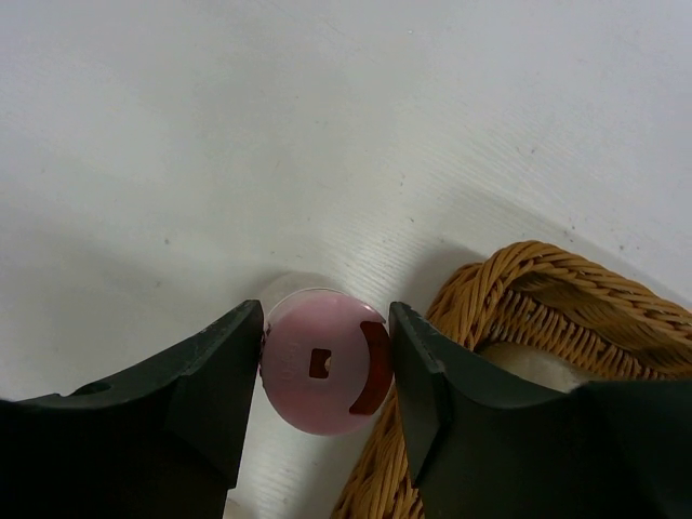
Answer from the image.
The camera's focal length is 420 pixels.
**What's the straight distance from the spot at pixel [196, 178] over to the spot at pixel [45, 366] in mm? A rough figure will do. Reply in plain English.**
About 130 mm apart.

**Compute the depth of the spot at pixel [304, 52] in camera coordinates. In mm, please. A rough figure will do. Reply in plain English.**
Looks like 256 mm.

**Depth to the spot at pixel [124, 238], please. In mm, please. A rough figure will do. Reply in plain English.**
234 mm.

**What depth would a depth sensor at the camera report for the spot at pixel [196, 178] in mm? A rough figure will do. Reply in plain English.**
It's 242 mm away.

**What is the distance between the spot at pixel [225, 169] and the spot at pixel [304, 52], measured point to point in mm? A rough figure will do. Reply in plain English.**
About 88 mm, straight-line.

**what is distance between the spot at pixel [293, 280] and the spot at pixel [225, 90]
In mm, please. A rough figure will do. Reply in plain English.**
My estimate is 119 mm.

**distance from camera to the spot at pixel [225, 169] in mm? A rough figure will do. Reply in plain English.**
Roughly 245 mm from the viewpoint.

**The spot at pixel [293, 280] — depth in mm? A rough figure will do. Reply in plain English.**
About 249 mm.

